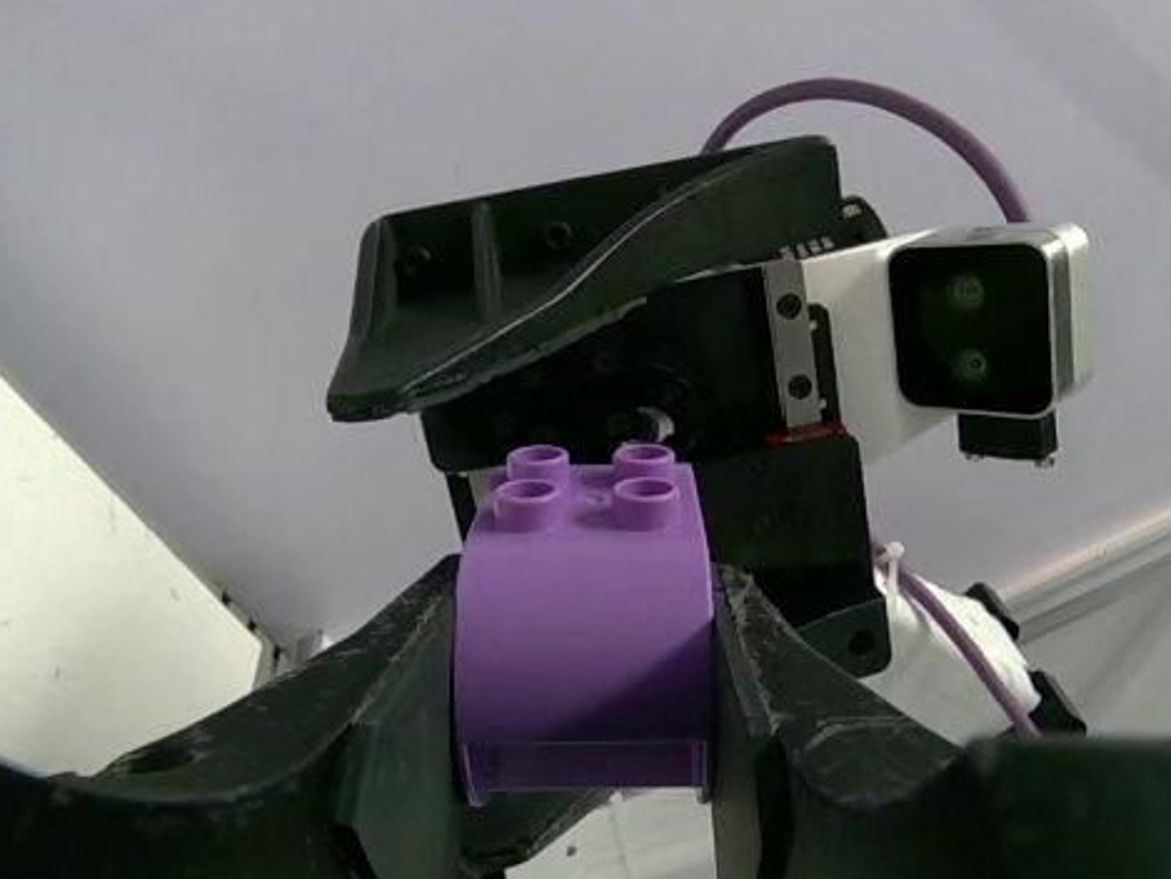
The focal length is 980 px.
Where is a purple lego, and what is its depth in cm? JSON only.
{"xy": [590, 625], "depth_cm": 12.0}
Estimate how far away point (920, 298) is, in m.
0.243
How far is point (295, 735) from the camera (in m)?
0.081
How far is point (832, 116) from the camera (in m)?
0.617
